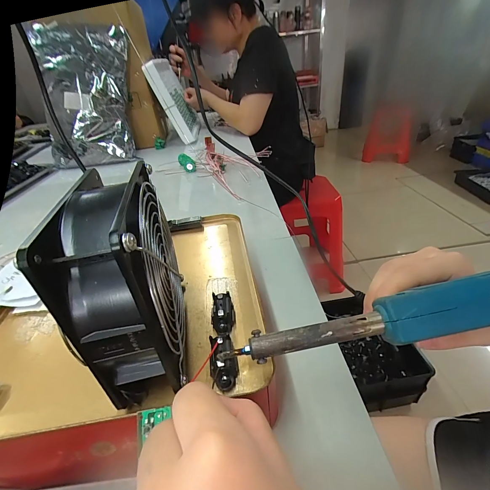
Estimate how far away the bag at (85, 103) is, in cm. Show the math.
Edges: (72, 23), (72, 168)
True size ≈ 41.5 cm
Apparent size = 168 - 23 = 145 px
Focal length ≈ 270 px
Depth = focal length * true size / apparent size = 270 * 41.5 / 145 = 77.3 cm
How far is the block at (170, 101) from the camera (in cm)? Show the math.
Edges: (151, 59), (196, 141)
True size ≈ 32.7 cm
Apparent size = sqrt((196 - 151)^2 + (141 - 59)^2) = 94 px
Depth = focal length * true size / apparent size = 270 * 32.7 / 94 = 93.9 cm
